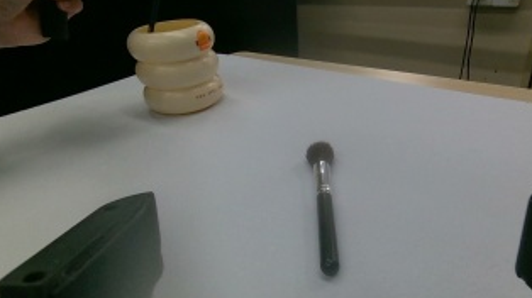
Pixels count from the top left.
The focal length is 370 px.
### Find the true width of the cream ribbed holder.
[A] 0.16 m
[B] 0.10 m
[B] 0.10 m

### How far away from the viewer does the black makeup brush near [321, 154] sit?
[A] 0.17 m
[B] 0.32 m
[B] 0.32 m

### What's the depth to the cream ribbed holder?
[A] 0.43 m
[B] 0.84 m
[A] 0.43 m

